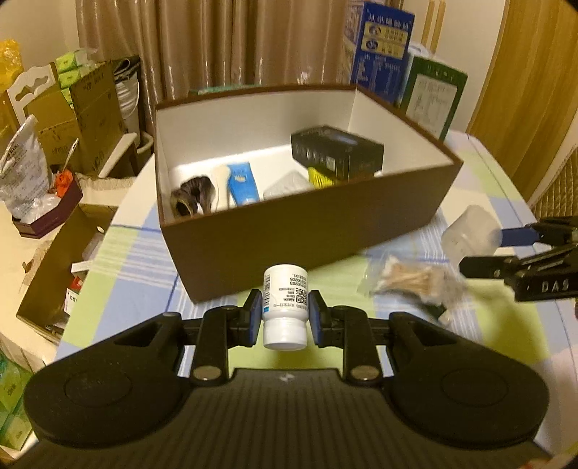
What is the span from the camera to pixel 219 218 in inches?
7.29

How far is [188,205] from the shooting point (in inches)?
11.93

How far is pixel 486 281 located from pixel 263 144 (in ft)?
1.353

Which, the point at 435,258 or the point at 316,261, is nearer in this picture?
the point at 316,261

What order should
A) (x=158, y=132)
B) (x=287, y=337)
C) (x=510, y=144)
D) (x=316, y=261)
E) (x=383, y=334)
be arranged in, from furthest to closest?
(x=510, y=144) > (x=158, y=132) > (x=316, y=261) > (x=287, y=337) > (x=383, y=334)

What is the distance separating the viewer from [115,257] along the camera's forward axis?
282mm

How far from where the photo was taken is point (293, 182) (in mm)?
335

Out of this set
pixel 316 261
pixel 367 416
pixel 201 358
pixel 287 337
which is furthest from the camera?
pixel 316 261

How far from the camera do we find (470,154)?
548 millimetres

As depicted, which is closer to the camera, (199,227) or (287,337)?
(287,337)

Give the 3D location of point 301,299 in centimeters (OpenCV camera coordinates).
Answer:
(0.8, 3.7, 14.0)

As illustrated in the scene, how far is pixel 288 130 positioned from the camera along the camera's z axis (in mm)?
435

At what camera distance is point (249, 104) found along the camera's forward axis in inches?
14.68

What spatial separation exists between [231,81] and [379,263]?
131.7 centimetres

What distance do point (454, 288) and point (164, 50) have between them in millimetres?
1598

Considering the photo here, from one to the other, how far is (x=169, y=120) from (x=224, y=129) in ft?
0.283

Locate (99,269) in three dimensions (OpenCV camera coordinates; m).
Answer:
(-0.227, 0.047, 0.268)

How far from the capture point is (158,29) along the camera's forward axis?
1.014 m

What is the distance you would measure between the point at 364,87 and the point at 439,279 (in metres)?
0.361

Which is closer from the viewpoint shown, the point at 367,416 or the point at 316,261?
the point at 367,416

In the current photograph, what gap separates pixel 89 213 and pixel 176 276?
0.473 meters

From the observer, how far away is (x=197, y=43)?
1137 mm

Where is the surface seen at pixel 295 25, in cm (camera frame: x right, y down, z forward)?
(4.5, -104.7, 108.1)
